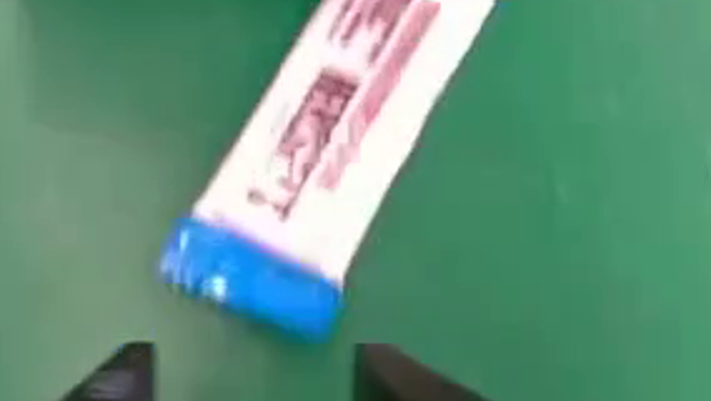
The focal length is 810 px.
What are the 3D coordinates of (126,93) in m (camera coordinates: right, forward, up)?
(-0.047, 0.163, 0.022)

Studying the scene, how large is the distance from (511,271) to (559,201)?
1.7cm

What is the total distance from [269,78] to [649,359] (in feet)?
0.29

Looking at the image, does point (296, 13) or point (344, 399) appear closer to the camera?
point (344, 399)

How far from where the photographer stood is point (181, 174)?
0.16 metres

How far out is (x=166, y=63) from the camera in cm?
16.6

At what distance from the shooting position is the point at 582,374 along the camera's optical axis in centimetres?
15.8

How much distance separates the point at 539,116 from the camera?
0.17m

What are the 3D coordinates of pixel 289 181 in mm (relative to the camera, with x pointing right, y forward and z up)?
(-13, 156, 4)

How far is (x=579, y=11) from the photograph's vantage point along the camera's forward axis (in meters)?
0.18

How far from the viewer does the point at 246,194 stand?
0.505 ft

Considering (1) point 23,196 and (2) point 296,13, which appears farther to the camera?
(2) point 296,13

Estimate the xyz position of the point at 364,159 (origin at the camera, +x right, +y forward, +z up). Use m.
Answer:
(0.001, 0.159, 0.008)

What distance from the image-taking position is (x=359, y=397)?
105 millimetres

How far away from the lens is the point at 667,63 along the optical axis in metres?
0.18

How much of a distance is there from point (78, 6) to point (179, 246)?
5.8cm

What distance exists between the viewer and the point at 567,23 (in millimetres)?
180

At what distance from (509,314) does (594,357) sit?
0.055ft

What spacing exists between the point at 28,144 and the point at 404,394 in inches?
4.02

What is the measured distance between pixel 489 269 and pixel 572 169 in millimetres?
27
